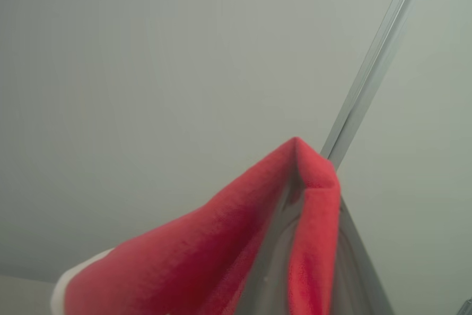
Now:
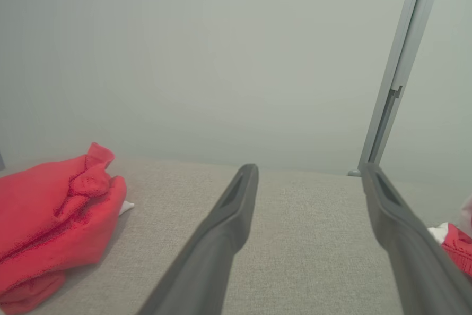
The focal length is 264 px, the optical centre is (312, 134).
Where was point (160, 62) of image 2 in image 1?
[44, 121]
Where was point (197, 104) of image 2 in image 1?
[79, 177]
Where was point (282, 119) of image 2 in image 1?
[184, 208]
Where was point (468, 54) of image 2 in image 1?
[381, 174]
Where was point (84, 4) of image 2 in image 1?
out of view
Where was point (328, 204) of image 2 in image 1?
out of view
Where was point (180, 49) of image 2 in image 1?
[75, 112]
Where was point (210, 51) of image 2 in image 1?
[114, 122]
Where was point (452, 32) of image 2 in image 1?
[371, 153]
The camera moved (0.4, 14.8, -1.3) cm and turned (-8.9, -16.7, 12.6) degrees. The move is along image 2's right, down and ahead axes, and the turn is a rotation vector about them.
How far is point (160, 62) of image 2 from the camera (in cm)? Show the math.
Match in image 1: (44, 121)
Lens distortion: too large to triangulate
Depth by eye ≈ 57.7 cm
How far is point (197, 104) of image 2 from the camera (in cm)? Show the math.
Match in image 1: (79, 177)
Lens distortion: too large to triangulate
Depth by eye ≈ 62.7 cm
